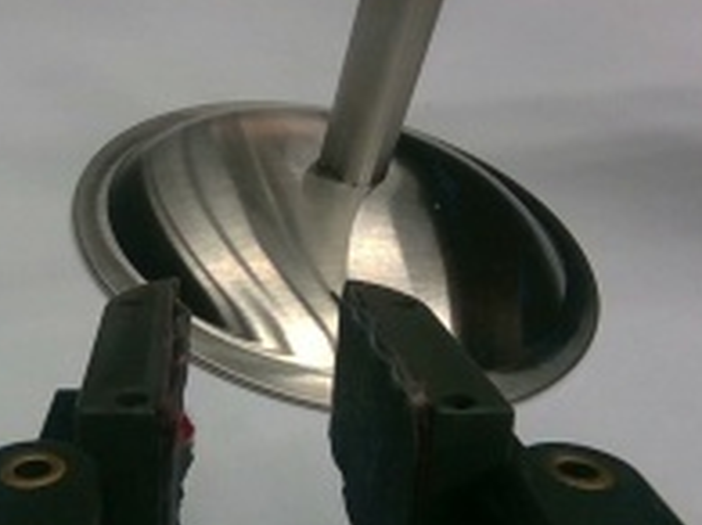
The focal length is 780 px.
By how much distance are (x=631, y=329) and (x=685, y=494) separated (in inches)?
2.20

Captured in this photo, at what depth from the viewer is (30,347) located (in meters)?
0.161

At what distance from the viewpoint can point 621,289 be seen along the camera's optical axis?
0.241 meters

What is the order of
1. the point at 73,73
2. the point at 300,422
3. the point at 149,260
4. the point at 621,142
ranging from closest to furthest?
the point at 300,422
the point at 149,260
the point at 73,73
the point at 621,142

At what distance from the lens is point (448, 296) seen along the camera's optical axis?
0.683 feet

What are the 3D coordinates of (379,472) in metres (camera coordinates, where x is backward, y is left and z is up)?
(-0.085, -0.003, -0.023)

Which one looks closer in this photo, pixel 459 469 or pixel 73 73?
pixel 459 469

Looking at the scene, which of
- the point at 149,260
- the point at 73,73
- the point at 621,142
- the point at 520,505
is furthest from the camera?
the point at 621,142

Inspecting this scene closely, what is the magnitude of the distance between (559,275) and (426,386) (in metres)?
0.160

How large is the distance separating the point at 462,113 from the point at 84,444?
268mm

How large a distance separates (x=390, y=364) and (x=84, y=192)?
0.149 meters

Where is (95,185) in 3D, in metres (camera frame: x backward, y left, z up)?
(-0.213, 0.072, 0.022)

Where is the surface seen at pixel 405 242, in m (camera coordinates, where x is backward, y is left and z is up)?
(-0.219, -0.013, 0.005)

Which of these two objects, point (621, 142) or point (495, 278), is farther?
point (621, 142)

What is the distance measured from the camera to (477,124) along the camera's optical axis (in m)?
0.313

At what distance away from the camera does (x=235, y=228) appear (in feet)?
0.682

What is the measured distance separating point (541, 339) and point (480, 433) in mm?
134

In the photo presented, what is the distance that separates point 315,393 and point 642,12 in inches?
15.29

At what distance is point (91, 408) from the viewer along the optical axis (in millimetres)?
70

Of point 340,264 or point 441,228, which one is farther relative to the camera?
point 441,228

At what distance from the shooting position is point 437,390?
0.079m

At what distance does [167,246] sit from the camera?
0.641 ft

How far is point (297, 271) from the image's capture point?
0.199 meters
